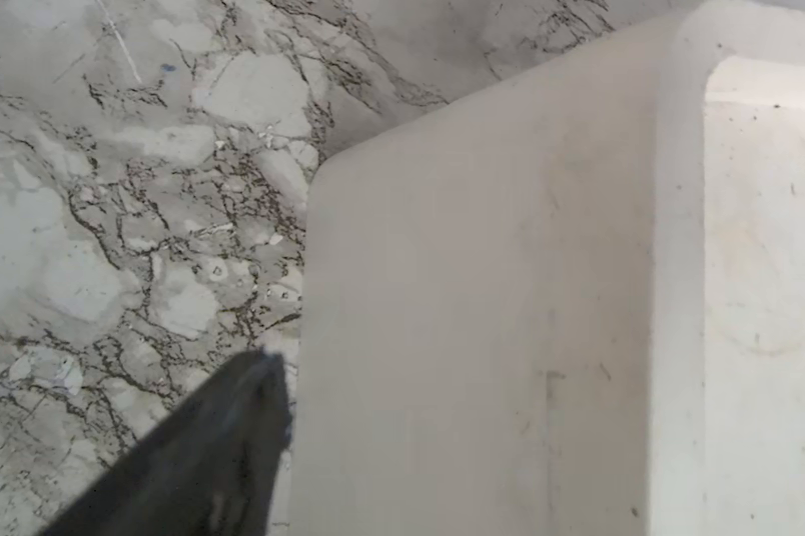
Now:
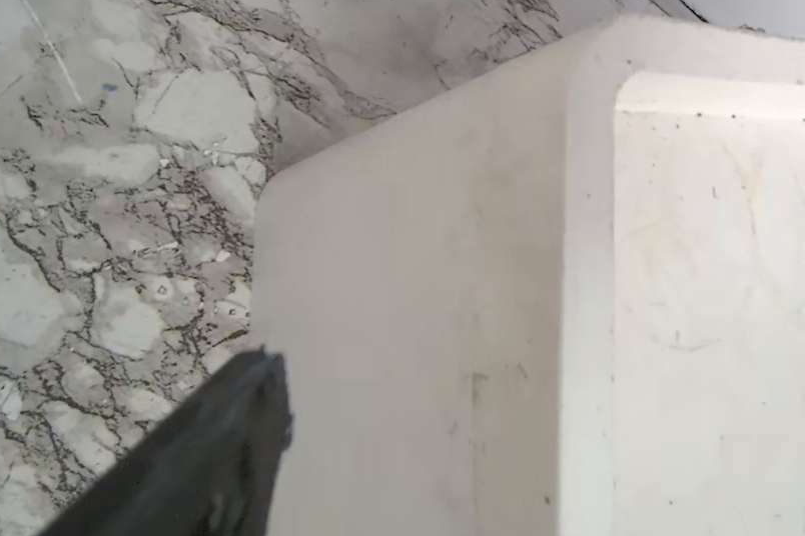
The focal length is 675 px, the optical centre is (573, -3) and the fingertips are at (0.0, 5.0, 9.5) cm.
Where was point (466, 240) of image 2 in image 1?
[539, 232]
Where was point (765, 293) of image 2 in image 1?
out of view
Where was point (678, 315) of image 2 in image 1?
[757, 317]
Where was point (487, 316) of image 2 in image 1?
[563, 312]
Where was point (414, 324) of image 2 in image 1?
[479, 316]
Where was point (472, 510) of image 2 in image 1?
[546, 516]
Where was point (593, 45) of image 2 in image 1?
[682, 28]
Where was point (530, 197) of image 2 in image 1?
[611, 188]
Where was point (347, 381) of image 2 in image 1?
[407, 373]
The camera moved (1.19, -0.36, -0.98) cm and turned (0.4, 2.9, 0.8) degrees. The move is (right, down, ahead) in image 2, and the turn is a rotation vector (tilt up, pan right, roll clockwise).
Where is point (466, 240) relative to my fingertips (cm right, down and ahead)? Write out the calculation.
In image 1: (539, 232)
Lens distortion: small
Without the rotation = (539, 232) rotated by (-0.4, -2.9, -0.8) degrees = (508, 239)
Parallax in x = 508 − 466 = 42 px
Pixels from centre = 508 − 573 = -65 px
Depth = (focal length × move right − pixels from centre × move ahead) / parallax = (675 × 1.19 − (-65) × (-0.98)) / 42 = (803.25 − 63.7) / 42 = 739.55 / 42 = 17.6 cm
Right of the camera ≈ -2.8 cm
Down from the camera ≈ 5.9 cm
Offset = (right, down, depth) − fingertips = (-2.8, 5.9, 17.6) − (0.0, 5.0, 9.5) = (-2.8, 0.9, 8.1) cm
Between the fingers? no
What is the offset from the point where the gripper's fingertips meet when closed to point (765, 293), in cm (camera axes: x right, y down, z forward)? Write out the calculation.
In image 1: out of view, so can't triangulate
Depth ≈ 23.3 cm
Right of the camera ≈ 6.6 cm
Down from the camera ≈ 9.6 cm
Offset = (right, down, depth) − fingertips = (6.6, 9.6, 23.3) − (0.0, 5.0, 9.5) = (6.6, 4.6, 13.8) cm
Between the fingers? no
